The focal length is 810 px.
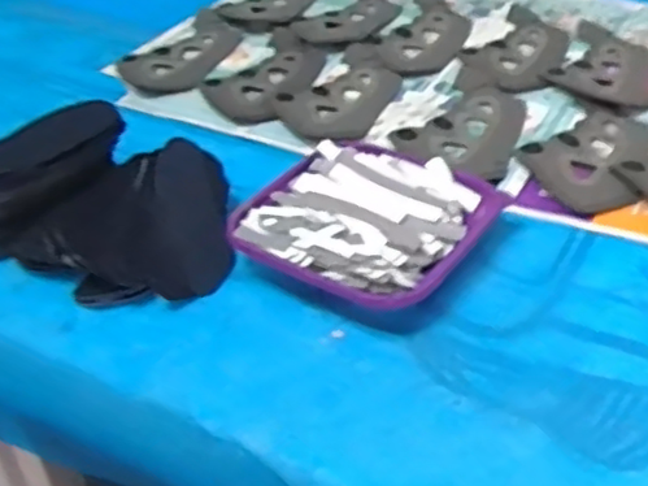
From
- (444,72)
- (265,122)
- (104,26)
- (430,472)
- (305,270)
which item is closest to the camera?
(430,472)

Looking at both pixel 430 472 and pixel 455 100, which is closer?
pixel 430 472

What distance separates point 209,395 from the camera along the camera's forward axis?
0.56 meters

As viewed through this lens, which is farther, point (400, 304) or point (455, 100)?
point (455, 100)

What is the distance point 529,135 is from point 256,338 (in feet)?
1.23

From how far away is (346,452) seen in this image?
52.0 centimetres

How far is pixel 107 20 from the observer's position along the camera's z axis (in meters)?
1.03

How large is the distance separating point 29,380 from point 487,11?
29.63 inches

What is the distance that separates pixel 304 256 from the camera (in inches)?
24.24

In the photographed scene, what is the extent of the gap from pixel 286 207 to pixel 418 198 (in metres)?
0.11

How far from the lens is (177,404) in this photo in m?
0.56

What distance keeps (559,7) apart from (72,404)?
78.6cm

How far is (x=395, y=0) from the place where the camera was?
1.09 metres

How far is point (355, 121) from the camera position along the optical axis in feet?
2.75

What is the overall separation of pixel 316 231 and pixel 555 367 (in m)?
0.21

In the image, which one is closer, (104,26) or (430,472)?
(430,472)

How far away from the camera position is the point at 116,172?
68.2 cm

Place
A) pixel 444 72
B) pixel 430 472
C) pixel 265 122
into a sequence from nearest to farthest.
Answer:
1. pixel 430 472
2. pixel 265 122
3. pixel 444 72

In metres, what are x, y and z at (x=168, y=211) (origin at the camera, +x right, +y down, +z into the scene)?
(-0.128, -0.026, 0.670)

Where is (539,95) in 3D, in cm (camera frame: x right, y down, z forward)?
(23.1, -15.8, 86.3)

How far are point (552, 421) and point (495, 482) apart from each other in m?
0.07

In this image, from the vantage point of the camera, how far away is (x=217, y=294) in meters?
0.64

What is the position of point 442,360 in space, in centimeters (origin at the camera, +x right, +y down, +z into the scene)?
(8.4, 8.4, 57.5)
